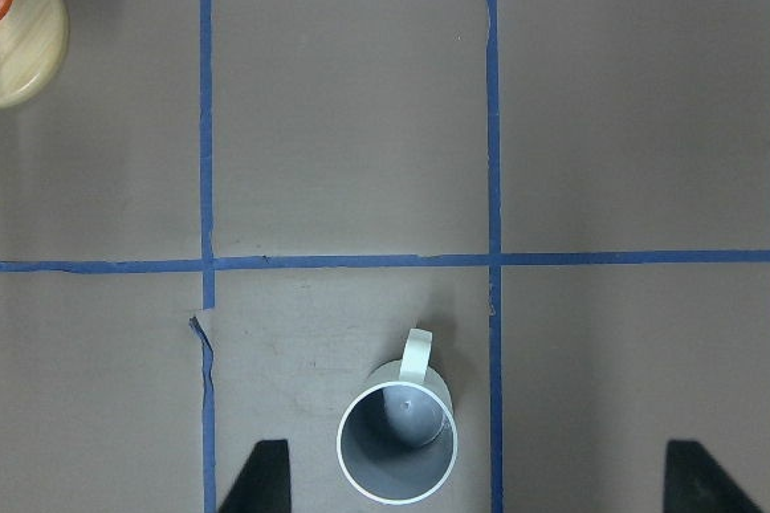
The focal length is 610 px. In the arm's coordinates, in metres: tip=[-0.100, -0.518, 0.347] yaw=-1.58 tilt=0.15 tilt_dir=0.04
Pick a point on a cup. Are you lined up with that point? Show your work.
Cup: at (399, 447)
Where the gripper would land: (447, 317)
Error right in the picture ≈ -0.041 m
Error up in the picture ≈ -0.106 m
Picture right, in the arm's axes = (cos(yaw), sin(yaw)) = (cos(-1.58), sin(-1.58)) = (-0.009, -1.000)
Picture up, in the arm's axes = (-sin(yaw), cos(yaw)) = (1.000, -0.009)
Move = error right × picture right + error up × picture up = -0.041 × (-0.009, -1.000) + (-0.106) × (1.000, -0.009) = (-0.106, 0.042) m
Target = tip + move = (-0.100, -0.518) + (-0.106, 0.042) = (-0.206, -0.476) m
Distance to move = √((-0.106)² + 0.042²) = 0.114 m
Lined up (within 0.02 m)? 0.114 ≥ 0.02, so no
